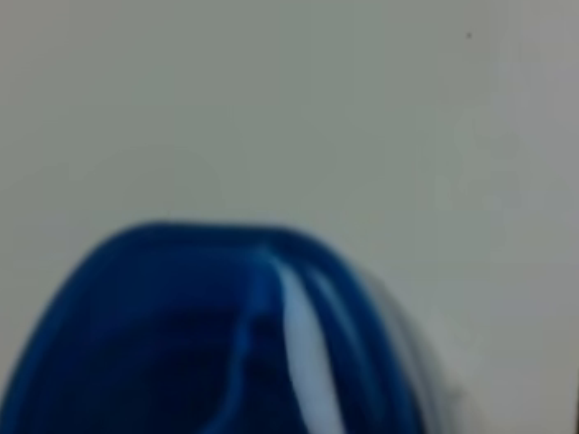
How long would a straight line from pixel column 421, row 109 to pixel column 362, row 48 be? [centimeters] Answer in JSON.

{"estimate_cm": 2.1}

What's the camera depth reading for pixel column 362, row 48? [centimeters] Answer in JSON.

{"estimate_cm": 22.7}

Depth reading at pixel column 257, row 122? [centimeters] Answer in JSON.

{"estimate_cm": 22.9}

camera distance: pixel column 530, row 364 less than pixel column 168, row 171? Answer in JSON.

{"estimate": true}

